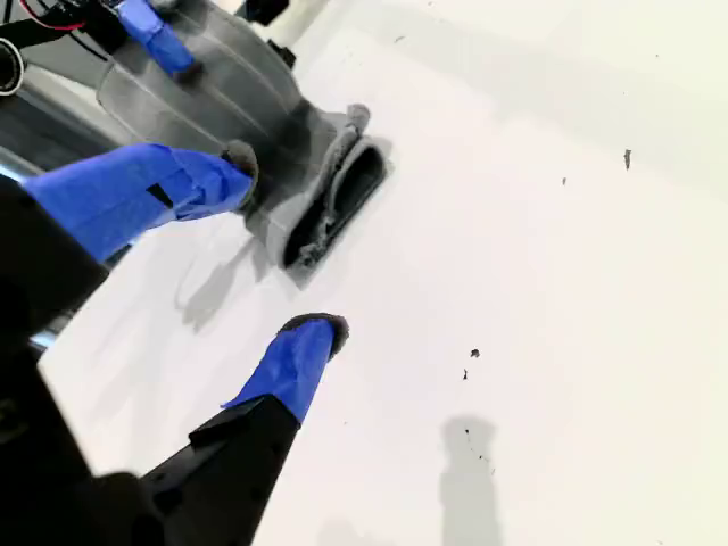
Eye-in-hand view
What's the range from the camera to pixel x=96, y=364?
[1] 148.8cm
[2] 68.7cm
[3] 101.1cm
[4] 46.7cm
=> 4
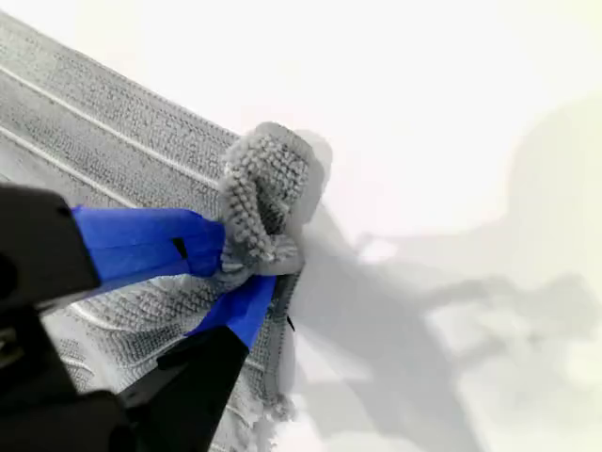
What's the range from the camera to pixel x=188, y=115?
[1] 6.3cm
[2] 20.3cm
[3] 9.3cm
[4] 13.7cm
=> 4
